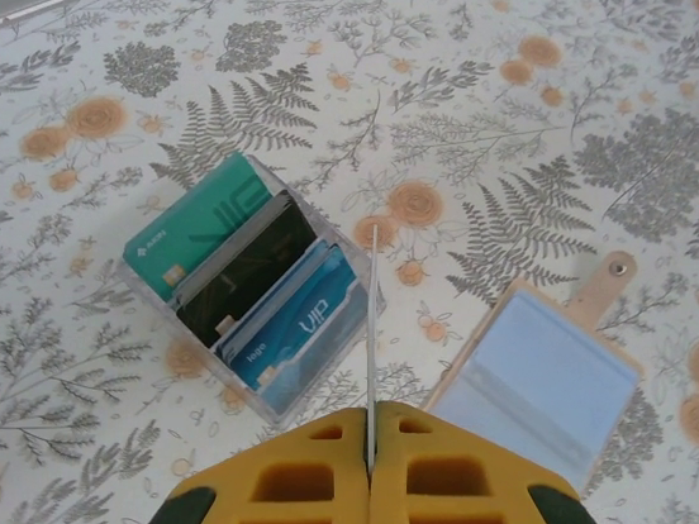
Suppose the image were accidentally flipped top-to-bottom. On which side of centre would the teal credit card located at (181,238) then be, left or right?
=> left
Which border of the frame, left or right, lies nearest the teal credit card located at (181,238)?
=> left
